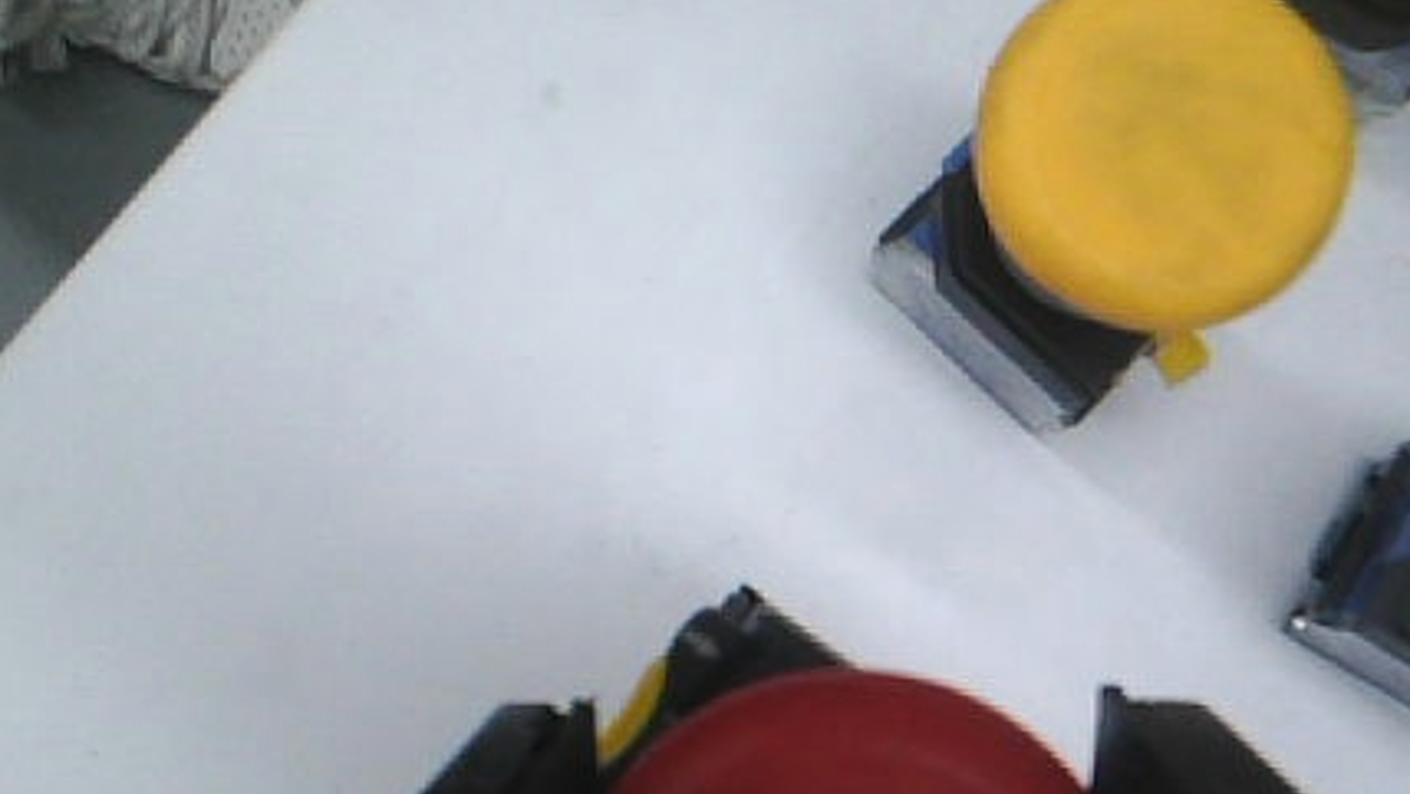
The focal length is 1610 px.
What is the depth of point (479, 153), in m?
0.23
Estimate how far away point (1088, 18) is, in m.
0.16
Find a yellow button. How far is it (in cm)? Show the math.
Position in the image: (1161, 126)
Edges: (1010, 44), (1317, 248)
Size in the image = √((1317 - 1010)² + (248 - 44)²) = 369 px
Actual size ≈ 3.7 cm
Distance from the camera = focal length × actual size / size in the image = 1610 × 3.7 / 369 = 16.1 cm
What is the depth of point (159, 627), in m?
0.22
